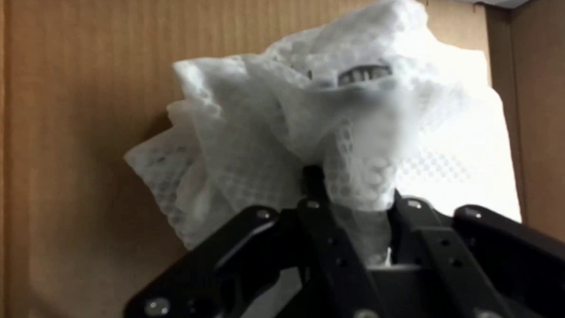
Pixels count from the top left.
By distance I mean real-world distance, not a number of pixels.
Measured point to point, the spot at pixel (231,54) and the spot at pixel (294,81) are 7 cm apart.
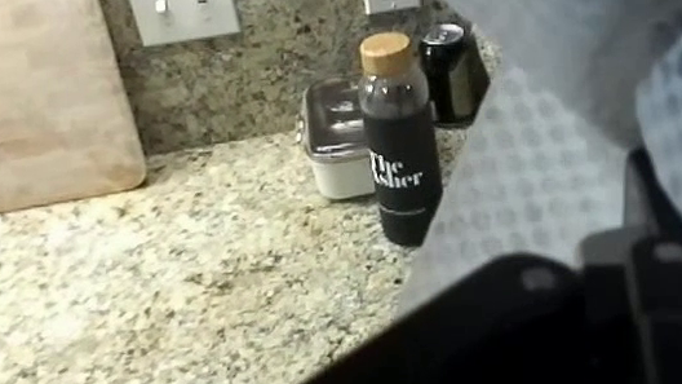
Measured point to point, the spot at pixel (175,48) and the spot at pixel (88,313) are 35 cm apart.
